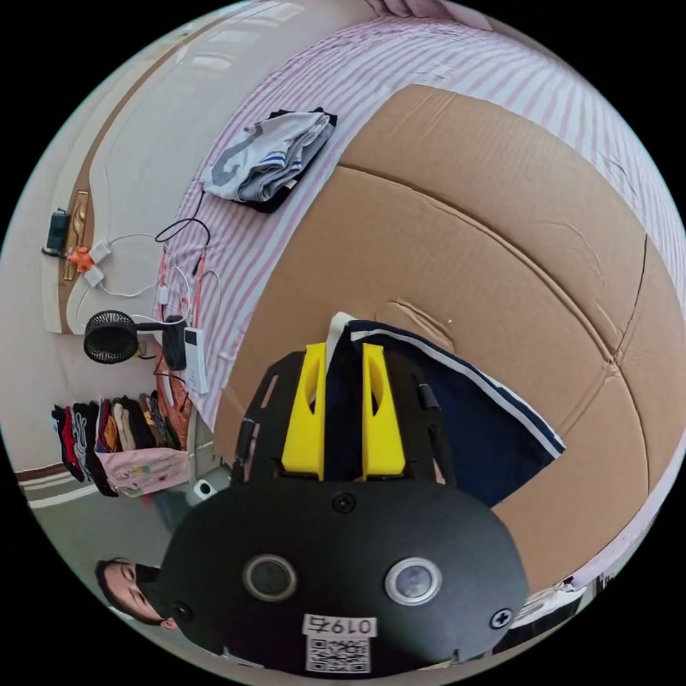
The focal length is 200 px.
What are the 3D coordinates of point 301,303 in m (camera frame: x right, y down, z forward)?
(-0.077, -0.085, 0.360)

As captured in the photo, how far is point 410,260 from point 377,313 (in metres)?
0.09

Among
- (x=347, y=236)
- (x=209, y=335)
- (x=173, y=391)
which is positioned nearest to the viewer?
(x=347, y=236)

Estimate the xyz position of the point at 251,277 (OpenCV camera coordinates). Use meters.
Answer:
(-0.216, -0.170, 0.429)

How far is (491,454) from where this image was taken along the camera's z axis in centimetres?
22.5

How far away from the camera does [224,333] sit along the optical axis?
501mm

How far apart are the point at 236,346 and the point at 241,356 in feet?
0.12

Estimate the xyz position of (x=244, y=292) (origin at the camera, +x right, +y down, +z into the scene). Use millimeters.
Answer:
(-242, -139, 445)

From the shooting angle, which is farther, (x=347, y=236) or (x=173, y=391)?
(x=173, y=391)

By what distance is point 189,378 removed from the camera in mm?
620

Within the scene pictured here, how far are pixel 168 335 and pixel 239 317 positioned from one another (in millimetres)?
466

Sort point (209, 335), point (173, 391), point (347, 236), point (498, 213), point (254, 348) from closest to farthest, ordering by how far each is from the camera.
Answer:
point (498, 213) < point (347, 236) < point (254, 348) < point (209, 335) < point (173, 391)

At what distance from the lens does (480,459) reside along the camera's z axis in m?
0.23

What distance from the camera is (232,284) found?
0.46 metres

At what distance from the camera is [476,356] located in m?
0.24

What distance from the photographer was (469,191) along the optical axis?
0.20m

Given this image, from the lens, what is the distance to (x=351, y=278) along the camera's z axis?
1.020 ft

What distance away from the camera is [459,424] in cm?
24.4

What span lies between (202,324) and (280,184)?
1.576 ft

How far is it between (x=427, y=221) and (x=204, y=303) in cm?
63.9

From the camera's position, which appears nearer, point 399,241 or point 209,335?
point 399,241

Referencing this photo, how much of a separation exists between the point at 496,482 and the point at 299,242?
21.61 inches
